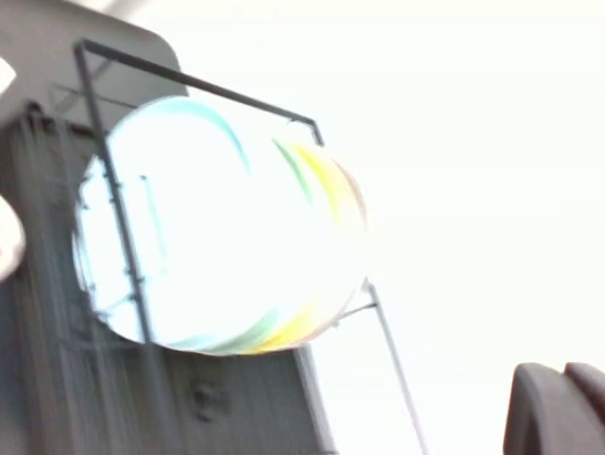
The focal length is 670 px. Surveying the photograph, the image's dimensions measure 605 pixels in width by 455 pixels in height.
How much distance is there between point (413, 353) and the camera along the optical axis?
65.9 cm

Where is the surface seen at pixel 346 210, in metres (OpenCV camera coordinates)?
(0.034, -0.013, 0.512)

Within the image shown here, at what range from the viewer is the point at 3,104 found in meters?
0.571

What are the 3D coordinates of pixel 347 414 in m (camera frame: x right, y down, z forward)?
(0.046, 0.191, 0.687)

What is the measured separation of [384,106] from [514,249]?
213 millimetres

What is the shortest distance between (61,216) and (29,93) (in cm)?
12.4

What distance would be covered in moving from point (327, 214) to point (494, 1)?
277 millimetres

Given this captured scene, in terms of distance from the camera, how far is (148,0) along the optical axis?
1.006 metres

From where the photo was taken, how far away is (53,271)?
1.724ft

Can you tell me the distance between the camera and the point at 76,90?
0.636 meters

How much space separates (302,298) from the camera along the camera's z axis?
1.640 feet

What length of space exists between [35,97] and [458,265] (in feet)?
1.352

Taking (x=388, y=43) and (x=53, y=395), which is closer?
(x=53, y=395)

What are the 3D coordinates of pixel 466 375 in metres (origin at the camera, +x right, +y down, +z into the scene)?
(0.149, 0.135, 0.616)

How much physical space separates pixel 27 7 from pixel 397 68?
1.204 feet

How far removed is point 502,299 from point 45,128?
0.425m

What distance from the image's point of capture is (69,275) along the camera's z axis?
53.5 centimetres

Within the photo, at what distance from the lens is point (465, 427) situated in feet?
2.014

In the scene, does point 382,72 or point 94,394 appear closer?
point 94,394

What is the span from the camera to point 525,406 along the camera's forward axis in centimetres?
10.8

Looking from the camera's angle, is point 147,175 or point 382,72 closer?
point 147,175
